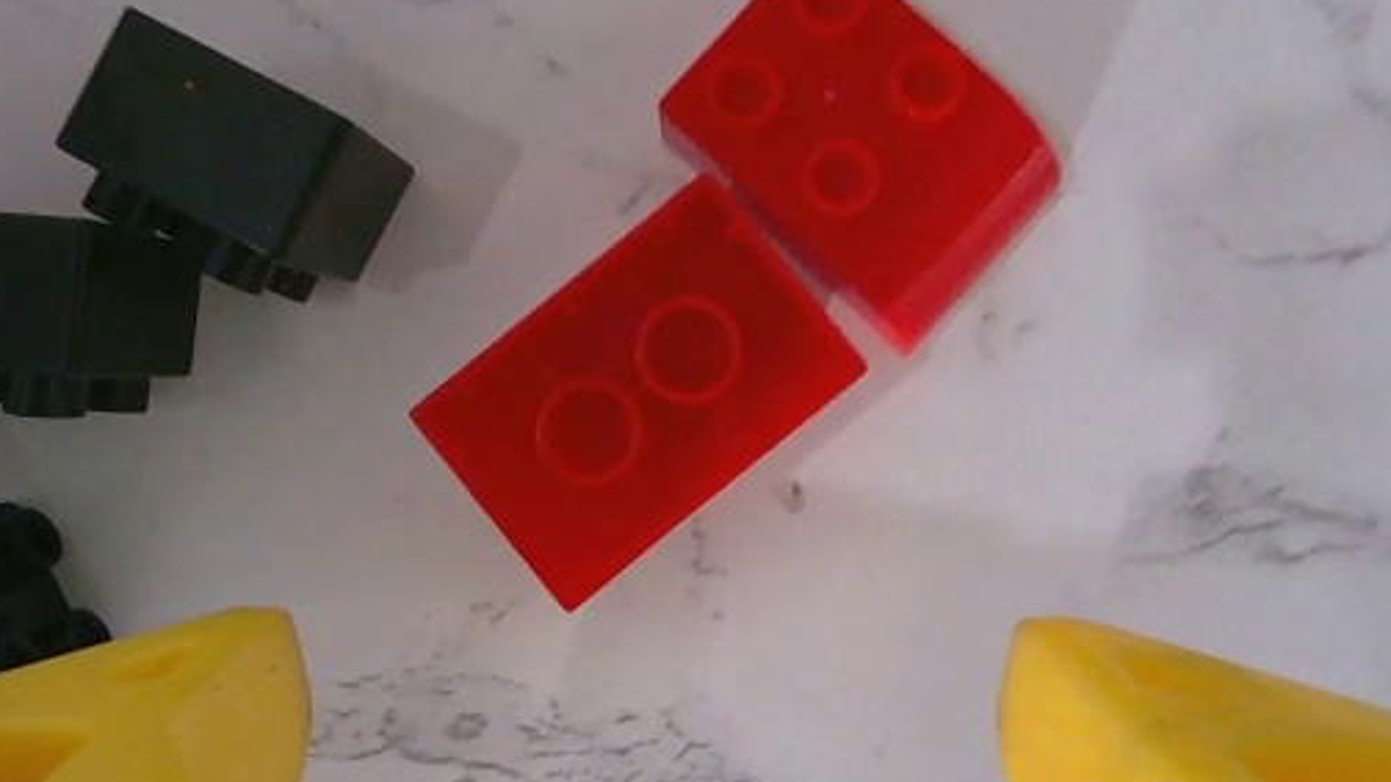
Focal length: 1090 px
Question: Determine whether the red lego located at (687, 352) is wider than 5 centimetres.
Answer: Nope.

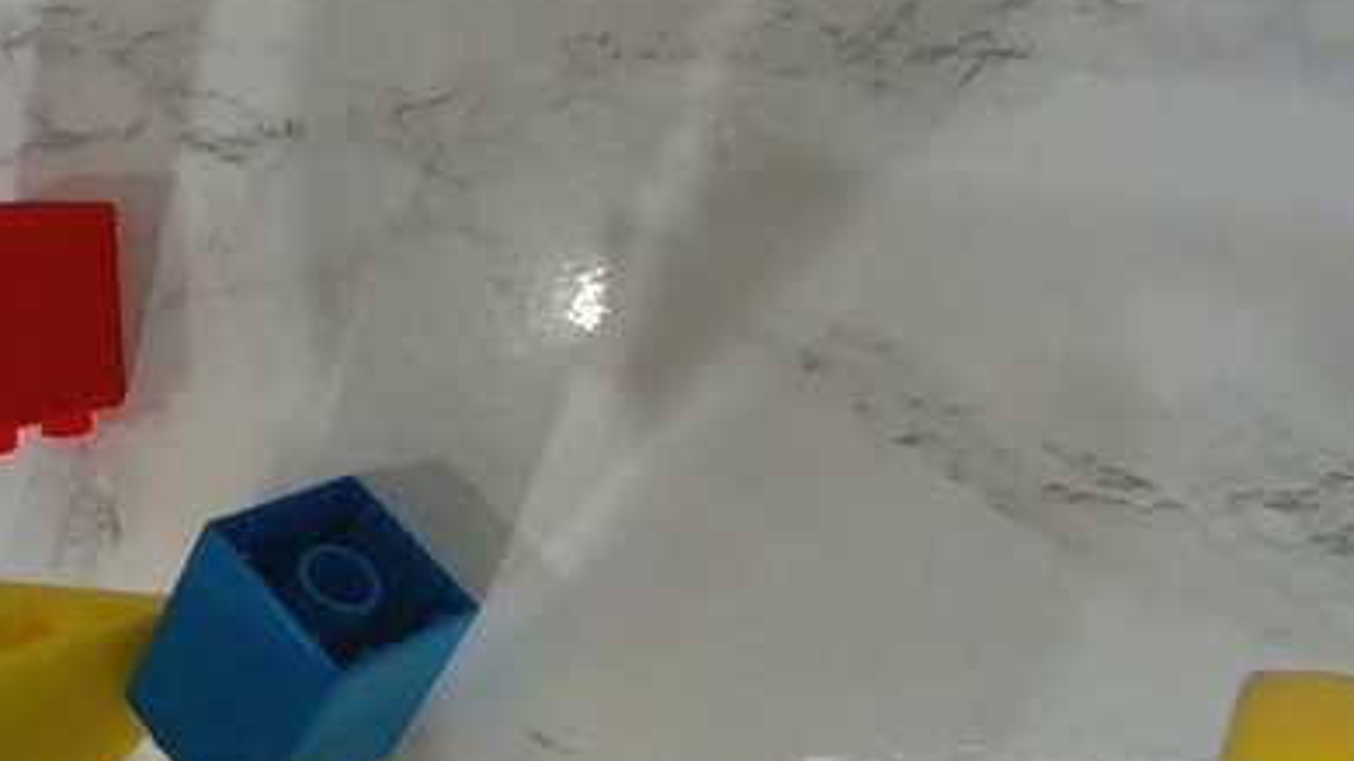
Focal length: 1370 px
Question: Determine whether the hollow-side-up blue lego located at (314, 623) is wider than 3 centimetres.
Answer: Yep.

